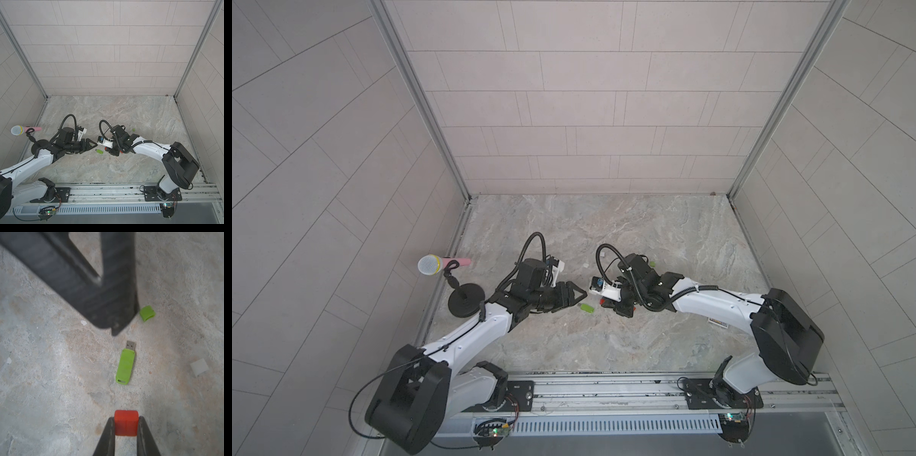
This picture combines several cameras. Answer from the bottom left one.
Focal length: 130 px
If I wanted my jaws lined up with the loose green cover located at [146, 313], how far would I slide sideways?
Answer: right by 0.030m
For alignment with the loose green cover located at [146, 313], how much vertical motion in the tool frame does the gripper need?
Answer: up by 0.049m
Ignoring left-right and up-down, how far ahead of the fingers along the gripper's pointing direction is the green usb drive located at [126, 365]?
Answer: 0.080m
Along the approach vector, what's the offset from the TCP to the loose green cover located at [146, 313]?
Answer: 0.129m
